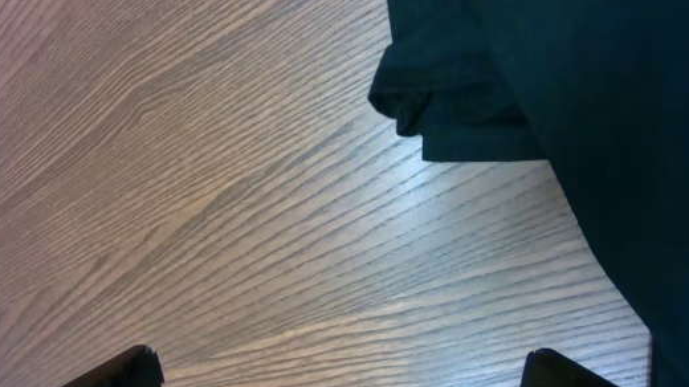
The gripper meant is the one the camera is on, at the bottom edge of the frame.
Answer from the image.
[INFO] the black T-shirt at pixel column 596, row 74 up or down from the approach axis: Up
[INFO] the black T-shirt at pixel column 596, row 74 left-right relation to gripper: Right
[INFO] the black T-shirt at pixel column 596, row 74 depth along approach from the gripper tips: 13.8 cm
